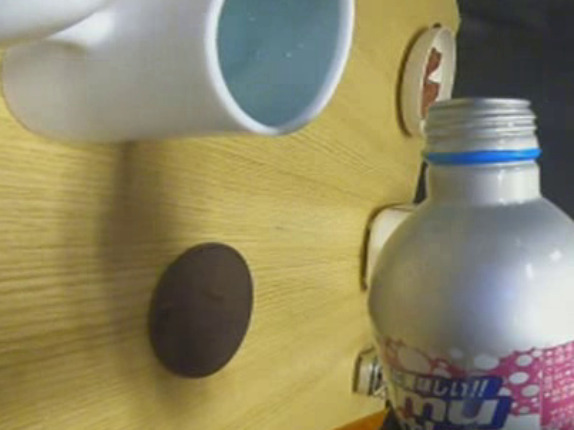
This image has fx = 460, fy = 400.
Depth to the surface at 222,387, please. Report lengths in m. 0.344 m.
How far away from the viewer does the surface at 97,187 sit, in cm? 22.2 cm.
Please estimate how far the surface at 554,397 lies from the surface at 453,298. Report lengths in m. 0.043 m.
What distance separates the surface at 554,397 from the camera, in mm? 93 mm.
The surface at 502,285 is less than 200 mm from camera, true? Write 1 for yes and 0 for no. 1
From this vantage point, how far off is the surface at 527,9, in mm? 711 mm.
